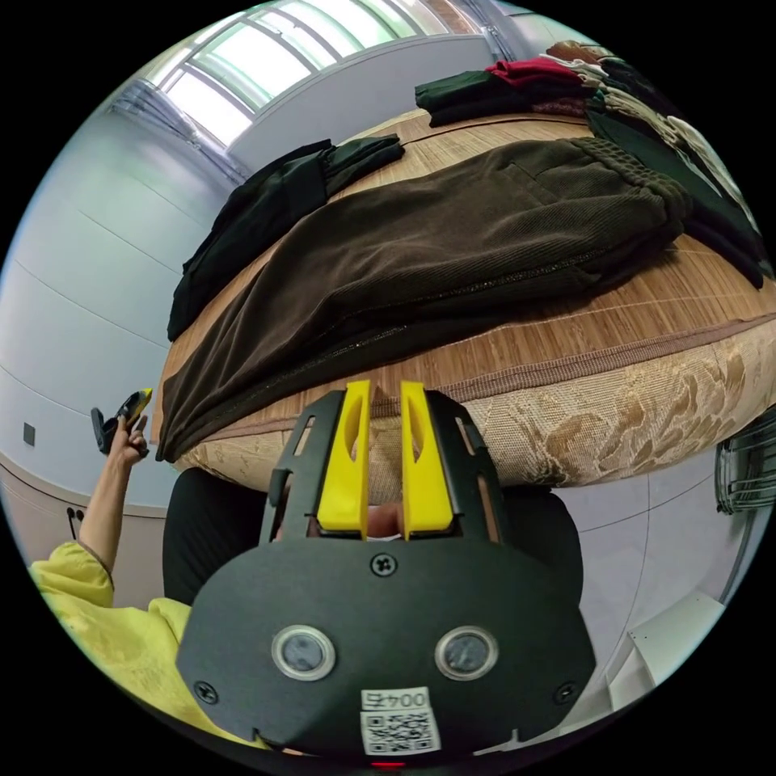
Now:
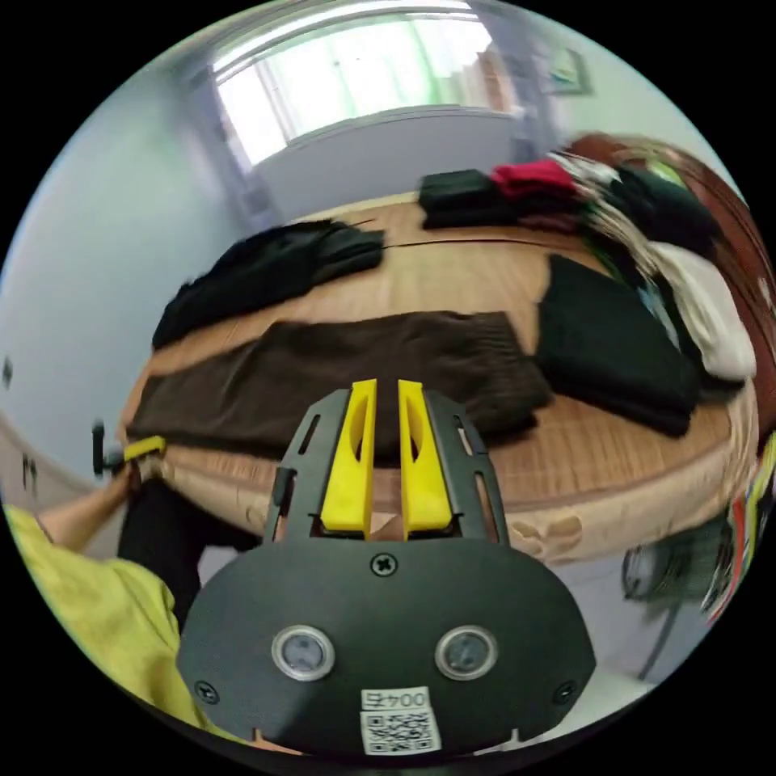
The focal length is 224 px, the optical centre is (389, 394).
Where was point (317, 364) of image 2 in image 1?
[367, 230]
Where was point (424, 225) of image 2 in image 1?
[432, 124]
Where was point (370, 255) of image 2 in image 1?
[389, 148]
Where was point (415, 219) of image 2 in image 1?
[420, 125]
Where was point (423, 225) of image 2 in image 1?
[432, 125]
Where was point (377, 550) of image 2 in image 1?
on the gripper
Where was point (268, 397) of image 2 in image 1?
[308, 285]
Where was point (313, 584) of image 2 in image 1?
on the gripper
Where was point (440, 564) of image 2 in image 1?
on the gripper
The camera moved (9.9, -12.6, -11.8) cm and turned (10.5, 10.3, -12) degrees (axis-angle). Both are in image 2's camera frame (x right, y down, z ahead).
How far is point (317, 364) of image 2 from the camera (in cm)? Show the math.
Match in image 1: (367, 230)
Lens distortion: too large to triangulate
Depth by eye ~ 41.3 cm
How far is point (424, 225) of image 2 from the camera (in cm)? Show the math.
Match in image 1: (432, 124)
Lens distortion: too large to triangulate
Depth by eye ~ 68.8 cm
